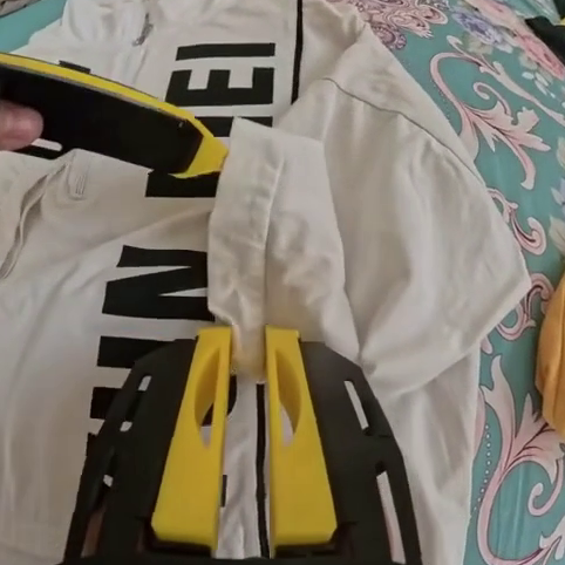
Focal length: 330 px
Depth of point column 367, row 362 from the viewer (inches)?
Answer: Around 6.1 inches.
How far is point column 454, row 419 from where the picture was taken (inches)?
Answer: 6.3 inches or so.
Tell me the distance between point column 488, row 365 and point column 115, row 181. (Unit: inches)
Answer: My estimate is 10.4 inches.
